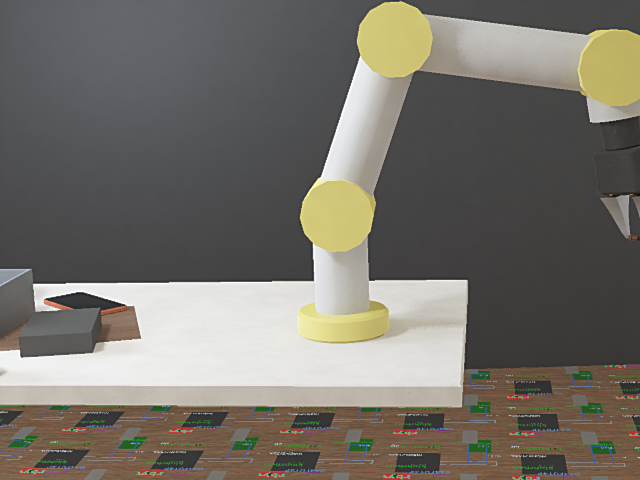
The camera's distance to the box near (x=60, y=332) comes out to five feet.
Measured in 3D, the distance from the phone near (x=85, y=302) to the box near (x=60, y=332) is one foot.
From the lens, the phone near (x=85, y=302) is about six feet away.
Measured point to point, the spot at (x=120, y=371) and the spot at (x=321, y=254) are one foot apart.
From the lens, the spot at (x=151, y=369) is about five feet away.
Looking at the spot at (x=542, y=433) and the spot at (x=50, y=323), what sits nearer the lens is the spot at (x=50, y=323).
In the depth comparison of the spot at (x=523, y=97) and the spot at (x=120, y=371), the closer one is the spot at (x=120, y=371).
